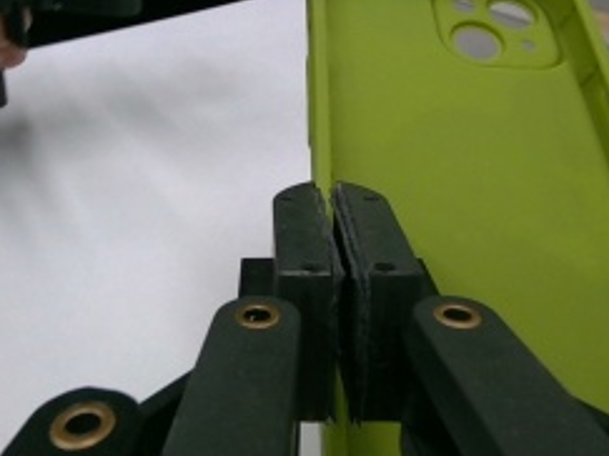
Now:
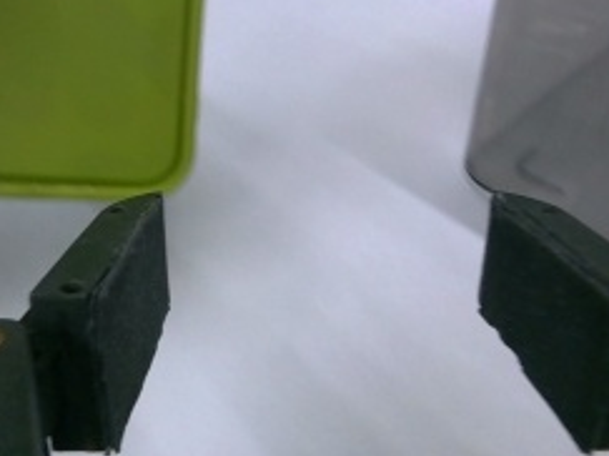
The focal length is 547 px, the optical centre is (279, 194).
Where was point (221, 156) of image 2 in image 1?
[231, 125]
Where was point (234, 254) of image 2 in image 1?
[223, 175]
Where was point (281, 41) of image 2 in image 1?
[294, 62]
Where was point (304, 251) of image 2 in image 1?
[268, 177]
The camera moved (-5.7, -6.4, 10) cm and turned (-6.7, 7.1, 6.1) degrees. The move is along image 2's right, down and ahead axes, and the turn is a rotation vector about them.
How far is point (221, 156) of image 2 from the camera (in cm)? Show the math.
Match in image 1: (231, 125)
Lens distortion: small
Corrected for the turn = (231, 125) rotated by (6.7, -7.1, -6.1) degrees = (149, 66)
Parallax in y = 66 - 156 = -90 px
Pixels from centre = 66 - 194 = -128 px
Depth = (focal length * move down - pixels from centre * move ahead) / parallax = (547 * (-6.4) - (-128) * 10) / (-90) = (-3500.8 - (-1280)) / (-90) = -2220.8 / (-90) = 24.7 cm
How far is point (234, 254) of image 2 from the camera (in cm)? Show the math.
Match in image 1: (223, 175)
Lens distortion: small
Corrected for the turn = (223, 175) rotated by (6.7, -7.1, -6.1) degrees = (147, 119)
Parallax in y = 119 - 254 = -135 px
Pixels from centre = 119 - 194 = -75 px
Depth = (focal length * move down - pixels from centre * move ahead) / parallax = (547 * (-6.4) - (-75) * 10) / (-135) = (-3500.8 - (-750)) / (-135) = -2750.8 / (-135) = 20.4 cm
